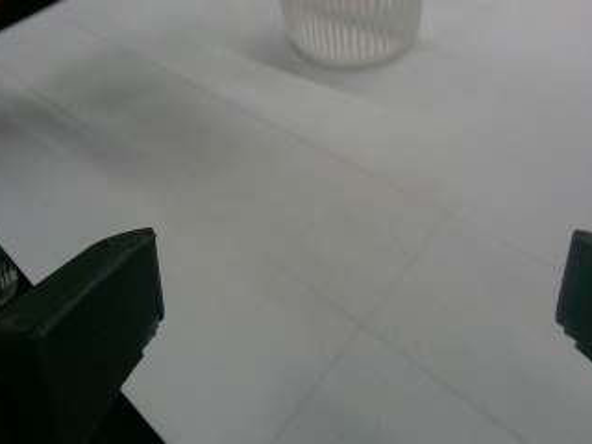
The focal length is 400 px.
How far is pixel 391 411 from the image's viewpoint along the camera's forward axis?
0.644 feet

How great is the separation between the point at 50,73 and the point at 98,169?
0.188m

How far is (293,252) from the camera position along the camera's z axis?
0.261 m

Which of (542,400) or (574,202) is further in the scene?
(574,202)

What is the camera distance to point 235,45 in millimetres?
421

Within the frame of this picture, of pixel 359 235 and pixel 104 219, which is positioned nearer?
pixel 359 235

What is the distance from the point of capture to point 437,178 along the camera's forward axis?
274mm

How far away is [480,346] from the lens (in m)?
0.205

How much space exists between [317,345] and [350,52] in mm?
237

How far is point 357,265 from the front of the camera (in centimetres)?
24.6

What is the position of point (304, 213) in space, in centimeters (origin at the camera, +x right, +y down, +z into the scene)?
(0.6, -0.6, 27.7)

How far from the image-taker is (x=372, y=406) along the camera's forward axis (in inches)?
7.85

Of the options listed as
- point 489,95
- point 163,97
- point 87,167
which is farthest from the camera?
point 163,97

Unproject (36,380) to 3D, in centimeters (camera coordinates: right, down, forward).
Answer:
(-3.6, 2.2, 5.7)

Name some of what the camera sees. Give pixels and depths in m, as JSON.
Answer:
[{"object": "basket", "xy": [350, 26], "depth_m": 0.312}]

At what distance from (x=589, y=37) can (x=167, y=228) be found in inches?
15.22

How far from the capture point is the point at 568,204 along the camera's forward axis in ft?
0.797

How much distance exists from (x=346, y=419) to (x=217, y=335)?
87mm
